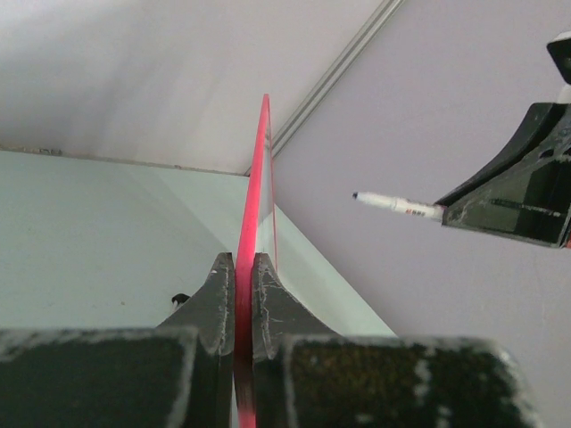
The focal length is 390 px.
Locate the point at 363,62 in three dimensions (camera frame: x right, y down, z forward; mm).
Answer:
(179, -352, 909)

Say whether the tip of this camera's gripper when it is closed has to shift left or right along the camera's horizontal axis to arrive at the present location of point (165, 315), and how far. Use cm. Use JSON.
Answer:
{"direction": "left", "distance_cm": 12.4}

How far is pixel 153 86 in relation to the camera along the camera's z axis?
1.891ft

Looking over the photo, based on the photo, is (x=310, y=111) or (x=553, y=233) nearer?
(x=553, y=233)

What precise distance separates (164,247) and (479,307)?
656mm

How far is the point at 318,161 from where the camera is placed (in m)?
0.957

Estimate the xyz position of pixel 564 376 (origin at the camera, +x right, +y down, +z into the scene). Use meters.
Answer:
(0.524, 0.308, 0.769)

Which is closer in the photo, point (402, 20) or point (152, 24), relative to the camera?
point (152, 24)

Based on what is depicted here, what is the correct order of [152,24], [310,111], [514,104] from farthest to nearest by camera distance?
[310,111], [514,104], [152,24]

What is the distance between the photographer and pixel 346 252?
933 millimetres

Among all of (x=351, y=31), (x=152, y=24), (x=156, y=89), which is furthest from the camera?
(x=351, y=31)

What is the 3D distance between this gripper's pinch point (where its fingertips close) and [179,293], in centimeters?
36.0

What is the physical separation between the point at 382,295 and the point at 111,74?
714 millimetres

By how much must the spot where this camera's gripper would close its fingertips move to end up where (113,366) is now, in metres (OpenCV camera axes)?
(0.000, -0.006, -0.117)

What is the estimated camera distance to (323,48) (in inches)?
32.92

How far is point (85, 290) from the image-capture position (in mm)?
379

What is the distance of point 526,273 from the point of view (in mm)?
790

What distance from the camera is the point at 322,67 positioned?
2.913 feet

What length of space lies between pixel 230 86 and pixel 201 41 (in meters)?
0.132

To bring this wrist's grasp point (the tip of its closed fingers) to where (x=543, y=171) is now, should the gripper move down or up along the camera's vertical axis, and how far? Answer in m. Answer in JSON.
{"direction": "up", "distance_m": 0.049}

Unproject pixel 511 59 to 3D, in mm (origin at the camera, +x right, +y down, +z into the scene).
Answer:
(442, -304, 791)

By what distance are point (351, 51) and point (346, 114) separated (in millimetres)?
142

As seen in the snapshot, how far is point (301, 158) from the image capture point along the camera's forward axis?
0.977 metres

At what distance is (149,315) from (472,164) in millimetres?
702

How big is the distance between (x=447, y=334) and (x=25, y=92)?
0.878 metres

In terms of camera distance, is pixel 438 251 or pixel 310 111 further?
pixel 310 111

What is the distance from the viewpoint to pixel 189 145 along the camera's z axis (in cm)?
74.0
